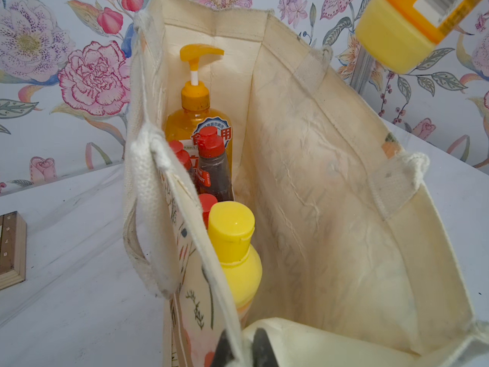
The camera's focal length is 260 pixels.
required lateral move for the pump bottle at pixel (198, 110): Left.
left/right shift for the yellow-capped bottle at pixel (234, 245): 6 mm to the left.
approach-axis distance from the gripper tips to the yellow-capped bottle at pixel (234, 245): 56 mm.
